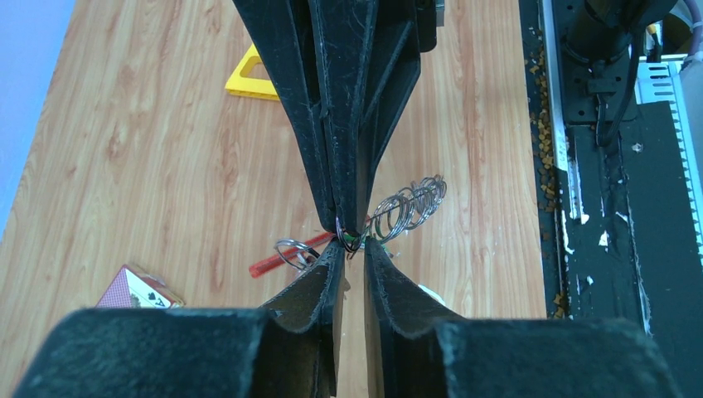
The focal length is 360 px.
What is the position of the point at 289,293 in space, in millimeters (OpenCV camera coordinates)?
(-17, 22, 88)

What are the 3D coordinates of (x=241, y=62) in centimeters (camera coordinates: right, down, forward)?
(-15.8, -19.0, 48.5)

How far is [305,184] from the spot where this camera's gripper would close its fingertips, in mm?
296

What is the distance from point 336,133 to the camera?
0.372 feet

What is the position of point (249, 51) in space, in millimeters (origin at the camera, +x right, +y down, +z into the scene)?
(-148, -206, 488)

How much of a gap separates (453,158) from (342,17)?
13.09 inches

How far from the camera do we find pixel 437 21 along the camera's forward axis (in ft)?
0.462

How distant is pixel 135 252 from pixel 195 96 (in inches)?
8.90

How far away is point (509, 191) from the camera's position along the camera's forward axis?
0.389m

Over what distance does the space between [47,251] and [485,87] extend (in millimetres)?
611

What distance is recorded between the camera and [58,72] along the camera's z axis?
56.9 cm

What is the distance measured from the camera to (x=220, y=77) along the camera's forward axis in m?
0.505

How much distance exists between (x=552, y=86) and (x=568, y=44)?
50mm

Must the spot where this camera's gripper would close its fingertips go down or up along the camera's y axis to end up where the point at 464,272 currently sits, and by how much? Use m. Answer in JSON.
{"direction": "down", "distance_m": 0.056}

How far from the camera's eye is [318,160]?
118 mm

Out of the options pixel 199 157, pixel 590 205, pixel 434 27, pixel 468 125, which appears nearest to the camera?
pixel 434 27

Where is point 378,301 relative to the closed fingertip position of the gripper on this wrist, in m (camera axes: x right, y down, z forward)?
(0.006, 0.006, -0.065)

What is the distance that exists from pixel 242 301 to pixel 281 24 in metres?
0.368

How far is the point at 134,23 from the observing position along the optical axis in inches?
22.34

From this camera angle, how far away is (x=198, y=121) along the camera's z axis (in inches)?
19.34

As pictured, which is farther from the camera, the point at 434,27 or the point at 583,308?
the point at 583,308

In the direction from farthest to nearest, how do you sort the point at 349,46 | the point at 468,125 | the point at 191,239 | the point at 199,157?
the point at 199,157 → the point at 191,239 → the point at 468,125 → the point at 349,46

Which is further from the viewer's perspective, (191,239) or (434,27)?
(191,239)

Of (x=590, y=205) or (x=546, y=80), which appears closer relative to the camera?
(x=590, y=205)

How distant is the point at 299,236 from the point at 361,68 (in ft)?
1.093

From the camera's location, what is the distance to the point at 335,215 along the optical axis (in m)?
0.127

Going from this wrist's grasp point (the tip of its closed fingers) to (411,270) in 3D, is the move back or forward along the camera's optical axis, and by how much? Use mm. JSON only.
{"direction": "forward", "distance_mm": 237}
